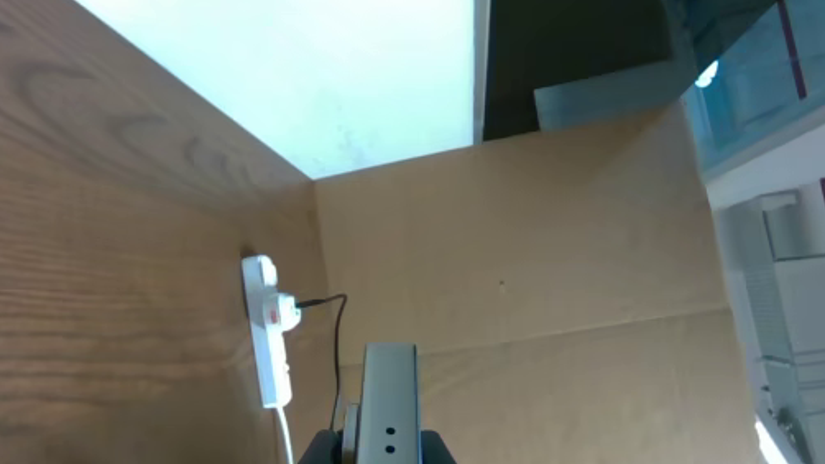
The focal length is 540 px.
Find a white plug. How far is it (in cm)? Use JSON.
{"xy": [273, 311], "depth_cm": 70.9}
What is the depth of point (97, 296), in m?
0.434
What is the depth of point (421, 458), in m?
0.080
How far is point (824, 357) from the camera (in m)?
2.659
